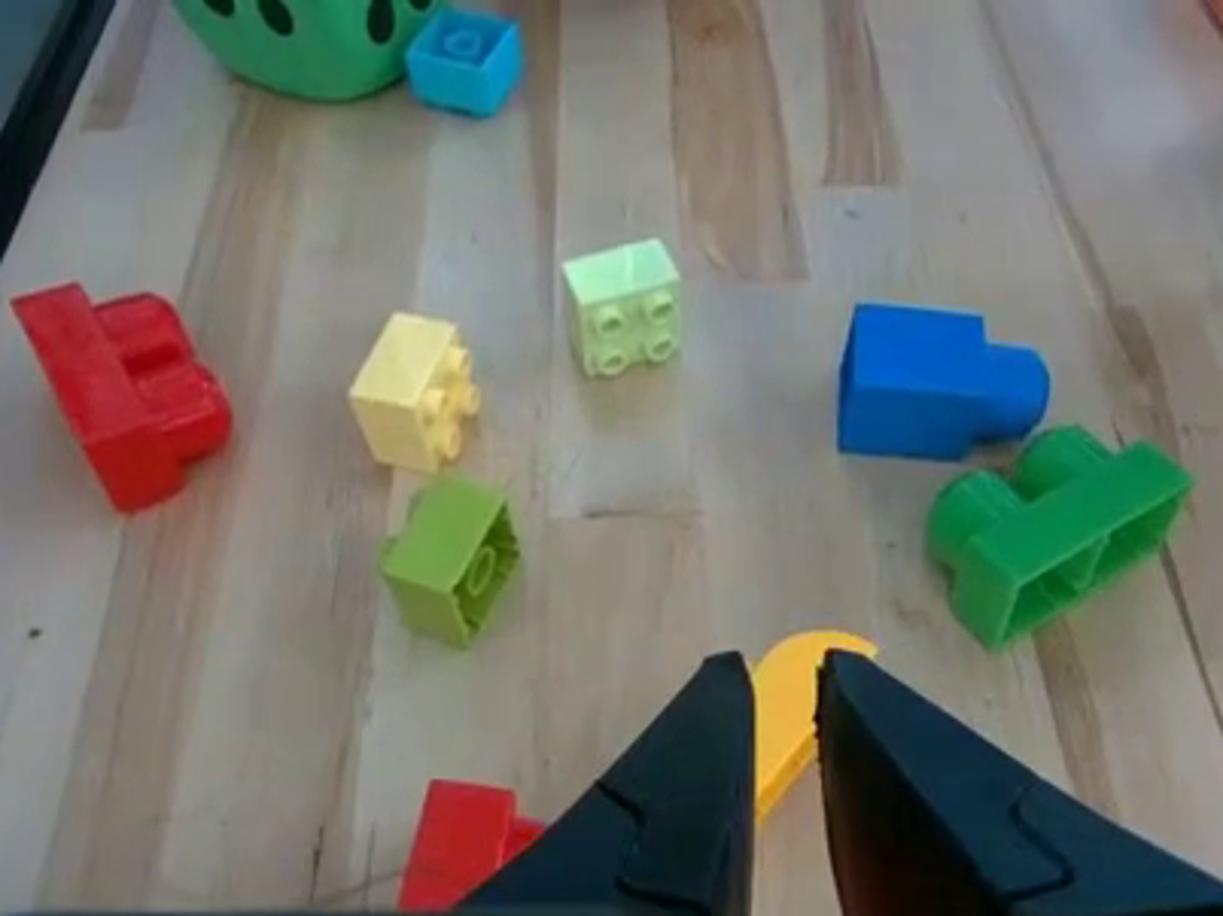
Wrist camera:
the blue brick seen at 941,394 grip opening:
60 millimetres
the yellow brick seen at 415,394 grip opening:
35 millimetres
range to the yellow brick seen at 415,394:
269 millimetres
